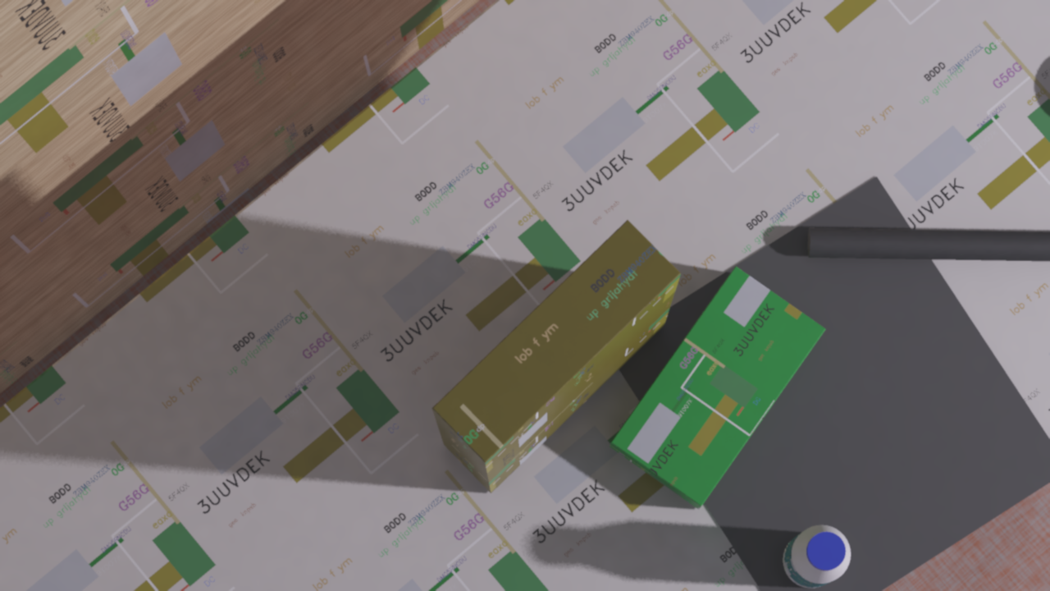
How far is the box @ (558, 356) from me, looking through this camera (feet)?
~7.6ft
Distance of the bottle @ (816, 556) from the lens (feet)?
~8.1ft
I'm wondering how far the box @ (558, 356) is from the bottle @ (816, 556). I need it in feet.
~1.0ft
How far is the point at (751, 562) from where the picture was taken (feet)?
~8.5ft
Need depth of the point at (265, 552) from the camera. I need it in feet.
~8.5ft
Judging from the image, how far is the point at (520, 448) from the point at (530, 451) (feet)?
~0.4ft
